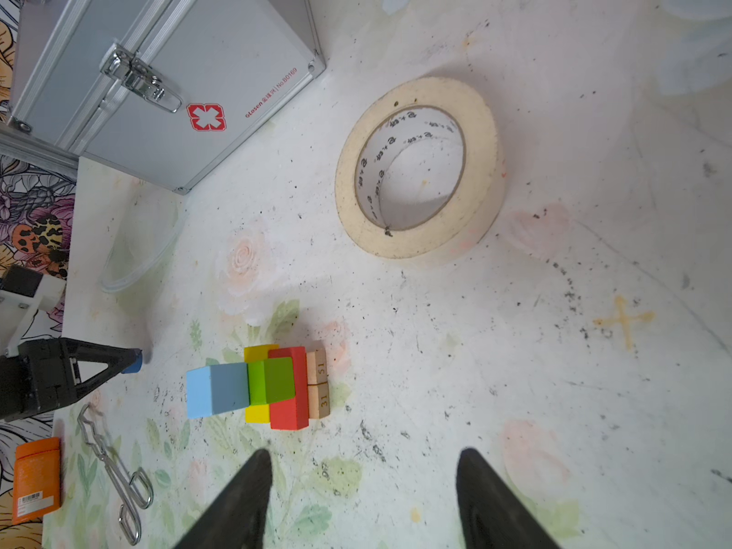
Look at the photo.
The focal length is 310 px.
- camera proximity the light blue cube seen at <218, 390> vs the orange plastic bottle seen at <35, 479>: the light blue cube
- camera proximity pixel <400, 340> vs pixel <290, 79>: pixel <400, 340>
- camera proximity pixel <37, 419> vs the green bar seen at <273, 380>: the green bar seen at <273, 380>
